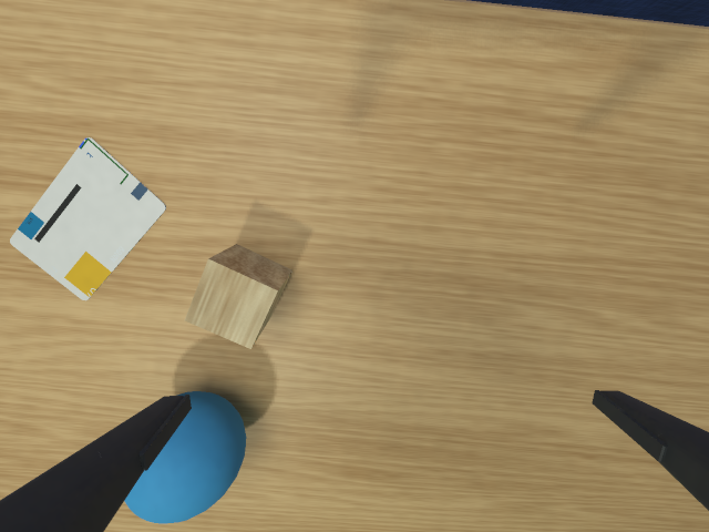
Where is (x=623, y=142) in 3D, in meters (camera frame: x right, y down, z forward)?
(0.148, -0.068, 0.168)

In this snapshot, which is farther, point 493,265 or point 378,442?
point 378,442

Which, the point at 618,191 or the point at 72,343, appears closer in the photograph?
the point at 618,191

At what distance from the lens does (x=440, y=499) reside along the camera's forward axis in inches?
9.35

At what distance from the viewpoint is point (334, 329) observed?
199 millimetres

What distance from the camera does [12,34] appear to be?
155mm

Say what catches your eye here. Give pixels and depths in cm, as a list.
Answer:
- cube (237, 295): 15.3 cm
- ball (192, 463): 15.7 cm
- card (88, 220): 17.9 cm

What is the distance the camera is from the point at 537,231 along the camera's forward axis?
7.13 inches

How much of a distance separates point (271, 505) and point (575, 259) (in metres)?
0.28

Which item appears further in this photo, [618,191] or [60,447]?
[60,447]

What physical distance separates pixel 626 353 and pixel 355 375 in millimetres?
181

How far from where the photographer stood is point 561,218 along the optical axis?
0.588ft

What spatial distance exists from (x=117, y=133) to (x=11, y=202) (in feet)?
0.26

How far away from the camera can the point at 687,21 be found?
738 mm

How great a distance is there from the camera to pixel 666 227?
180 mm

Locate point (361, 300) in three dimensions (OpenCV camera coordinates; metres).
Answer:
(0.005, 0.022, 0.193)

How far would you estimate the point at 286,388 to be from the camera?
0.21 m

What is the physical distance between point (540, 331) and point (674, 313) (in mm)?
84
